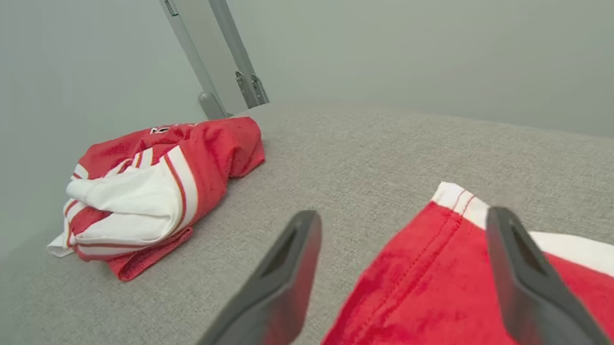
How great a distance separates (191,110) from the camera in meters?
1.073

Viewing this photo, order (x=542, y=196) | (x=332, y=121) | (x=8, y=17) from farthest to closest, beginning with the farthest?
(x=8, y=17) > (x=332, y=121) > (x=542, y=196)

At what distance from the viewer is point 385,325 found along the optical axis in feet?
0.459

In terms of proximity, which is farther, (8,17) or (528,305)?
(8,17)

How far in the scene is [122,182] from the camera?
36.4cm

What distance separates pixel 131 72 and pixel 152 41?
8.3 centimetres

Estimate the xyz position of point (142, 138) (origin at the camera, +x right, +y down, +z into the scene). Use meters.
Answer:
(-0.165, -0.034, 0.462)

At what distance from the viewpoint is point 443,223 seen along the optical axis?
0.173 metres

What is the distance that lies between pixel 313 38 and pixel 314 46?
0.018m

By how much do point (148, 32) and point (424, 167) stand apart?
83.4cm

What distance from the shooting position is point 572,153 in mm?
290

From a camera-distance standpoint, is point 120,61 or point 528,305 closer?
point 528,305

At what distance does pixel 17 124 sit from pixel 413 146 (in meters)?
0.787

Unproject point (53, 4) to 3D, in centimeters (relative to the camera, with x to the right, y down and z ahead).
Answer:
(-45.8, -30.7, 85.0)

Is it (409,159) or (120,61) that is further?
(120,61)

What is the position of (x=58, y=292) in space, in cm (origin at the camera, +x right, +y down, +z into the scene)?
(-19.2, 9.4, 35.6)

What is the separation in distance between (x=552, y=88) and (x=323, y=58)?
48.1 cm

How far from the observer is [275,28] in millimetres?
962

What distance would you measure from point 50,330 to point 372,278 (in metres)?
0.268

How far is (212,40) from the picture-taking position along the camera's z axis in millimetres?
1087

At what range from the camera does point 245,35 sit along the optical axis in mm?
1053

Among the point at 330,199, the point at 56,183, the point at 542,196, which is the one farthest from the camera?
the point at 56,183

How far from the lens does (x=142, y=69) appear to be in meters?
0.983
